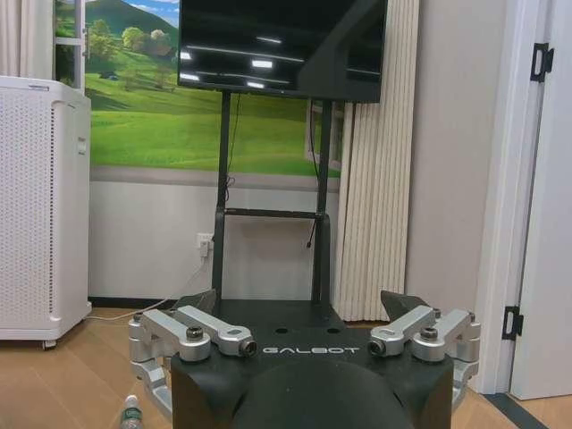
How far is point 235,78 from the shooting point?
161.8 centimetres

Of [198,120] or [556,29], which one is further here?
[198,120]

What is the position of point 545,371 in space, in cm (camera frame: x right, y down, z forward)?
(94.5, 55.4, 124.4)

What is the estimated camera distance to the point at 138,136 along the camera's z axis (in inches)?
72.57

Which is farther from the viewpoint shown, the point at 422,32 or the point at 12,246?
the point at 422,32

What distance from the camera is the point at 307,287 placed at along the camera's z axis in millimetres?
2009

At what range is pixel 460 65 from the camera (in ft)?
4.884

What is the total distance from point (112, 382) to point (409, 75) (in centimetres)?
190.8

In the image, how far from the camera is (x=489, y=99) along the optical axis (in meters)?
1.318

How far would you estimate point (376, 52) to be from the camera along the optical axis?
1.688 m

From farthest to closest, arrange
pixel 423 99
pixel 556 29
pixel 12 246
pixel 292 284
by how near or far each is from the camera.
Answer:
pixel 292 284, pixel 423 99, pixel 12 246, pixel 556 29

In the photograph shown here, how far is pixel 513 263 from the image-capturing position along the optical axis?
1249 millimetres

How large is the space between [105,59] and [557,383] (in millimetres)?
2431

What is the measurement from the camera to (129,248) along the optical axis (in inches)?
74.92

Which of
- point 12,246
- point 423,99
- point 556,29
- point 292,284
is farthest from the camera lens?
point 292,284

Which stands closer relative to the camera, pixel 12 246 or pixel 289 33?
pixel 12 246

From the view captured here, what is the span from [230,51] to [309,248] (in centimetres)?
109.2

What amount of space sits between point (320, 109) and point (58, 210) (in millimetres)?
1337

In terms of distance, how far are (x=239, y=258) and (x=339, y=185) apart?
0.689 m

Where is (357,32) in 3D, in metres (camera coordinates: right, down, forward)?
(0.360, -0.882, 1.665)

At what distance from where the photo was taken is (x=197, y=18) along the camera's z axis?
61.48 inches

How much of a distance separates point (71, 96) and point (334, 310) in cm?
155.6

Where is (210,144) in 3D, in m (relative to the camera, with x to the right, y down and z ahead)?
(-0.382, -0.390, 1.879)
